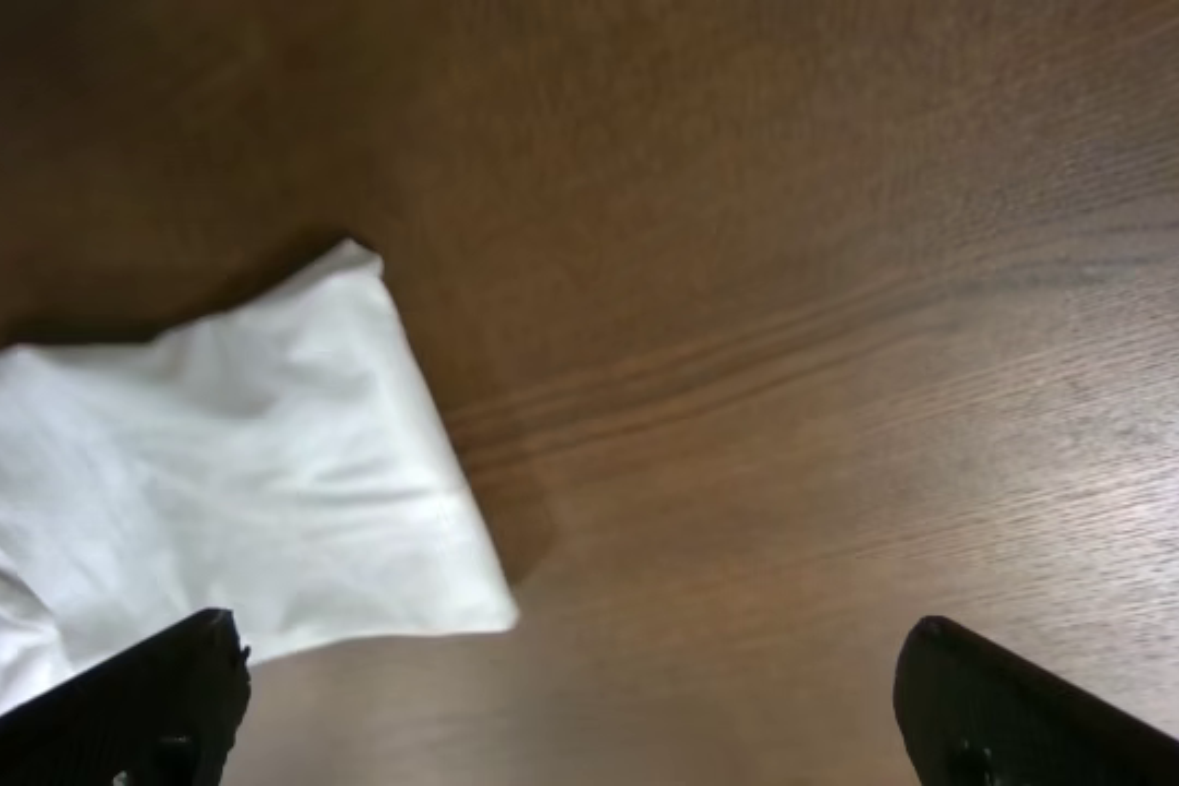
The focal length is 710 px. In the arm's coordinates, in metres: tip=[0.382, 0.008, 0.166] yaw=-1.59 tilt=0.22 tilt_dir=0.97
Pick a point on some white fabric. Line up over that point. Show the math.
White fabric: pixel (210, 468)
Going straight down, the gripper lands at: (663, 344)
Gap right in the image ≈ -0.197 m
Gap up in the image ≈ -0.066 m
Image right, in the arm's axes = (cos(yaw), sin(yaw)) = (cos(-1.59), sin(-1.59)) = (-0.019, -1.000)
Image up, in the arm's axes = (-sin(yaw), cos(yaw)) = (1.000, -0.019)
Move = gap right × image right + gap up × image up = -0.197 × (-0.019, -1.000) + (-0.066) × (1.000, -0.019) = (-0.062, 0.198) m
Goal = tip + move = (0.382, 0.008) + (-0.062, 0.198) = (0.320, 0.206) m
Distance to move = √((-0.062)² + 0.198²) = 0.207 m
Lined up to begin with (within 0.02 m)? 0.207 ≥ 0.02, so no
